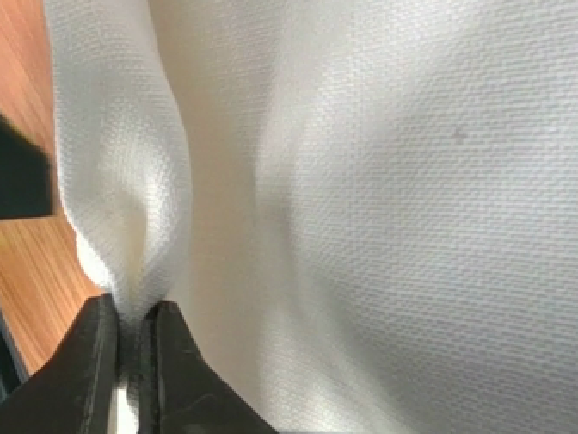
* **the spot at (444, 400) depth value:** 5.1 in
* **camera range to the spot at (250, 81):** 6.0 in
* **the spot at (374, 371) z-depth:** 5.6 in
